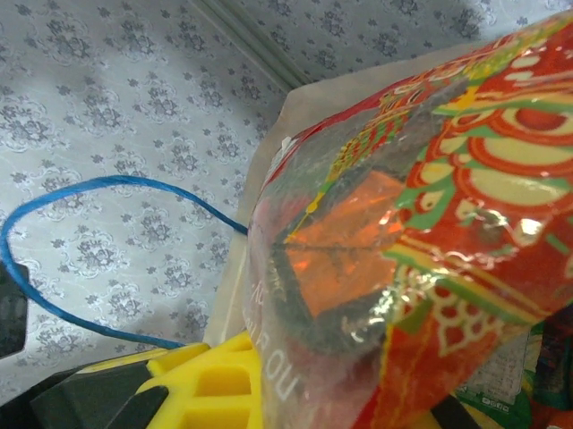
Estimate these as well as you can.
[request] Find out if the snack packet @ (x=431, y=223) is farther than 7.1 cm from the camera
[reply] No
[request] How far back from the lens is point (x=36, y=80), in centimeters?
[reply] 39.6 cm
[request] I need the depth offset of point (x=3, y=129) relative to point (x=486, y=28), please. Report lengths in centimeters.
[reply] -6.8 cm
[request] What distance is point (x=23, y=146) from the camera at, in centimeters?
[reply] 39.3 cm
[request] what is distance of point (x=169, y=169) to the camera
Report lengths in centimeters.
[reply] 52.4 cm
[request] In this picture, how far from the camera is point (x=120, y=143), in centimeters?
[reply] 46.9 cm
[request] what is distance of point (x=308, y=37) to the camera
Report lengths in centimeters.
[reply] 56.8 cm
